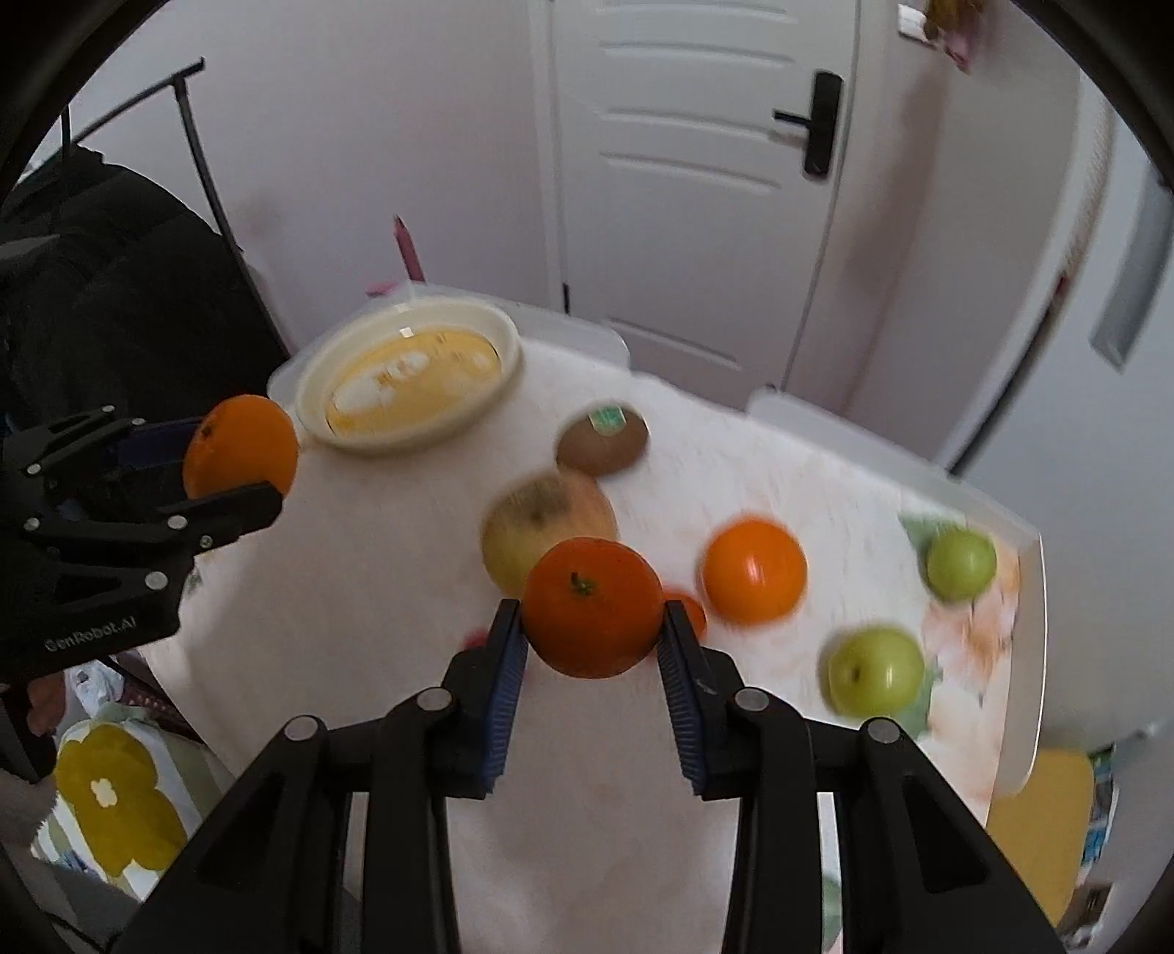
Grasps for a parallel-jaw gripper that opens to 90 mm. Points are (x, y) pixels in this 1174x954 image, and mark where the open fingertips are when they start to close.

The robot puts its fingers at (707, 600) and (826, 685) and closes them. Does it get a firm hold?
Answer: No

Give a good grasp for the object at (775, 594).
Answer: [[687, 547], [807, 622]]

